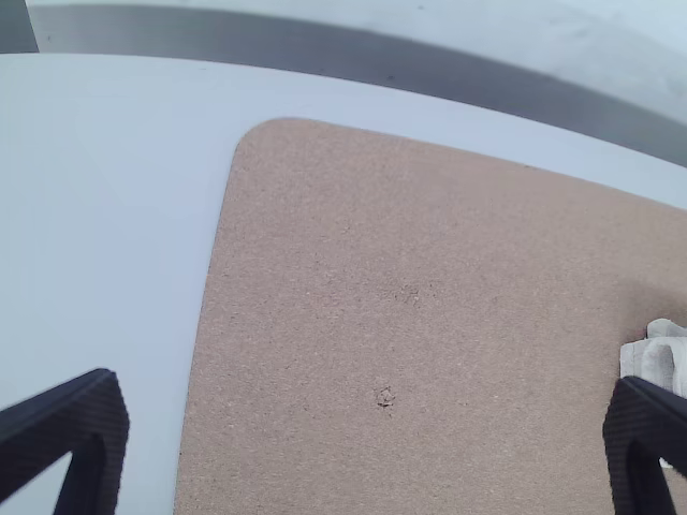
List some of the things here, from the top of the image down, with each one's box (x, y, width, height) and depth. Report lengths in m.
brown board: [176, 120, 511, 395]; 0.375 m
white cloth: [620, 319, 67, 79]; 0.371 m

